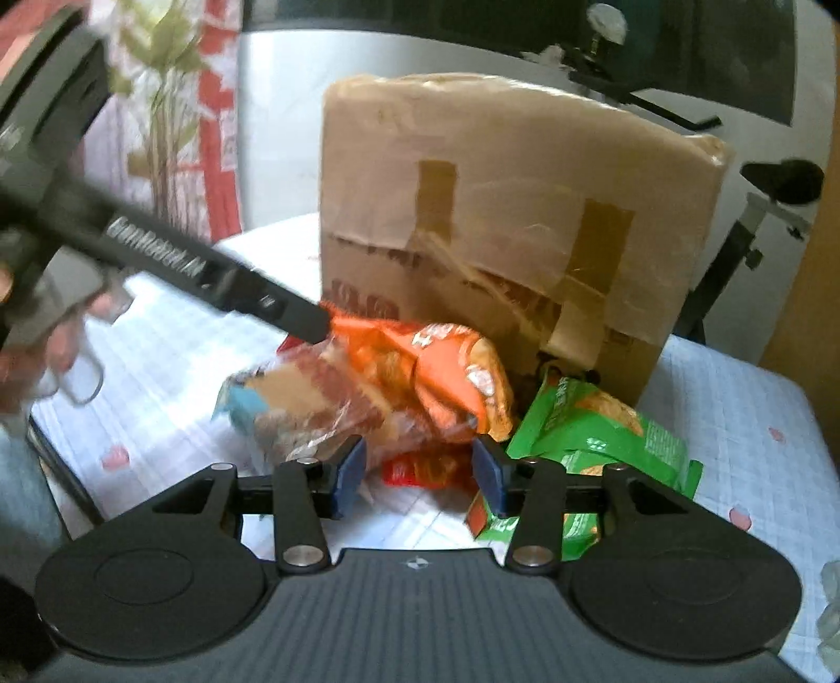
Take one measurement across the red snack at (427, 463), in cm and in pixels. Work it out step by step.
Physical size ≈ 2.3 cm
Edges: (427, 488), (428, 450)
Size in the image = √((428 − 427)² + (488 − 450)²) = 38 px
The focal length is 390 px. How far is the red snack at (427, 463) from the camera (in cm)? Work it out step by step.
Depth = focal length × physical size ÷ size in the image = 390 × 2.3 ÷ 38 = 23.6 cm
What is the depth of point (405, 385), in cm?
20.9
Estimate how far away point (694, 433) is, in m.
0.27
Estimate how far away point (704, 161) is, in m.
0.14
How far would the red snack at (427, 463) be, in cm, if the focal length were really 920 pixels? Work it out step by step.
Depth = focal length × physical size ÷ size in the image = 920 × 2.3 ÷ 38 = 55.7 cm
